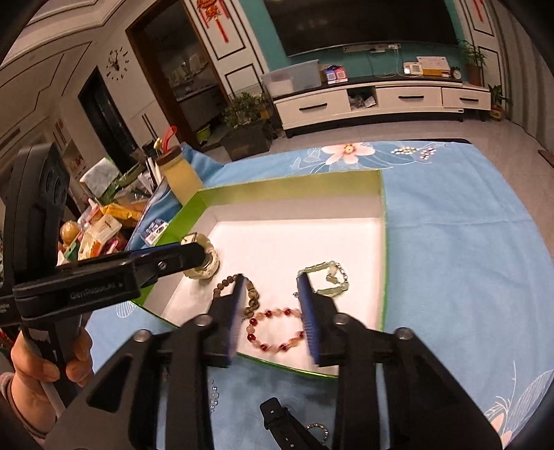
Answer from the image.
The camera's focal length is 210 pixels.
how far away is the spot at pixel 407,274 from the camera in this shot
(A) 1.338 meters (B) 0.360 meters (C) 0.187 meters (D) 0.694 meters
(C)
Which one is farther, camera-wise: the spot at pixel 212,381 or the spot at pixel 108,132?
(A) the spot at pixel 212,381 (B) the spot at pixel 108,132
(B)
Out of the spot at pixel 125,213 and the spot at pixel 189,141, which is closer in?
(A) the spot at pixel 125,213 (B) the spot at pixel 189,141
(A)
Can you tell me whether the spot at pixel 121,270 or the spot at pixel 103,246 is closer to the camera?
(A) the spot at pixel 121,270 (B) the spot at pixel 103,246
(A)
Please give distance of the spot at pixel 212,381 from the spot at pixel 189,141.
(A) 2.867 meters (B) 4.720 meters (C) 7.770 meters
(A)
